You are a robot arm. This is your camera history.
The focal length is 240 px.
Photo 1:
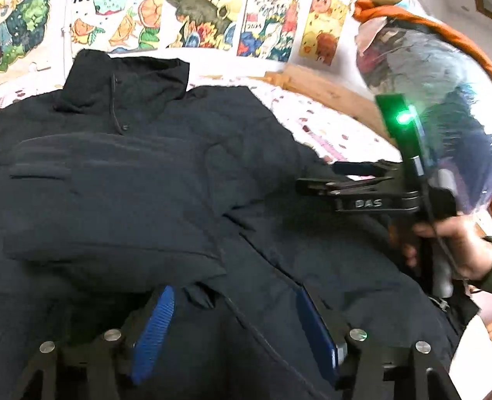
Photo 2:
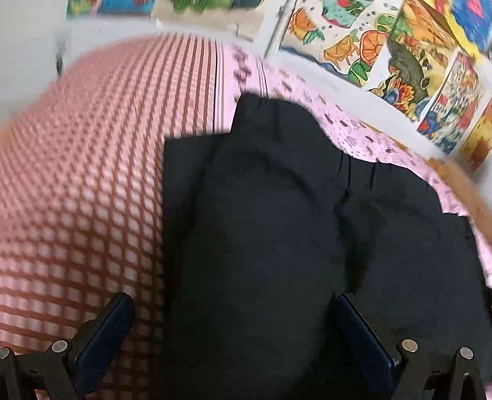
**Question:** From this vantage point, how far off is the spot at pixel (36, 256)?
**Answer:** 7.9 centimetres

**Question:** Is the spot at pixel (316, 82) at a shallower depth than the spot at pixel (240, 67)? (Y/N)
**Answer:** N

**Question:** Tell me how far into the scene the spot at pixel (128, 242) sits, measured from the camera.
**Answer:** 11.1 centimetres

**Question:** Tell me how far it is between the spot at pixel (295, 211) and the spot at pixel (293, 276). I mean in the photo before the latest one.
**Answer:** 8.5 centimetres

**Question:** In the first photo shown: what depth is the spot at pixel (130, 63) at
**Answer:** 35.7 centimetres

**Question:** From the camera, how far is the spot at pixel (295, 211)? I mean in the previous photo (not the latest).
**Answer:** 25.5 centimetres

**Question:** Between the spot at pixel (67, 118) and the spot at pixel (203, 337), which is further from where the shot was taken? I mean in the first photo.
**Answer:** the spot at pixel (67, 118)

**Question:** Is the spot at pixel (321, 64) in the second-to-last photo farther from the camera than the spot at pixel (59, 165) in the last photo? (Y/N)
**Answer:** Y

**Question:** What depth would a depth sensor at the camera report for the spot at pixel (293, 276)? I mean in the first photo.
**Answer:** 18.8 centimetres

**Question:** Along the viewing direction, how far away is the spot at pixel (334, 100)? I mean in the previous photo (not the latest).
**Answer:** 70.7 centimetres

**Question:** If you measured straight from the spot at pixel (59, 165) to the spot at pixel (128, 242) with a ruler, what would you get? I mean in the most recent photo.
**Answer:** 6.7 centimetres

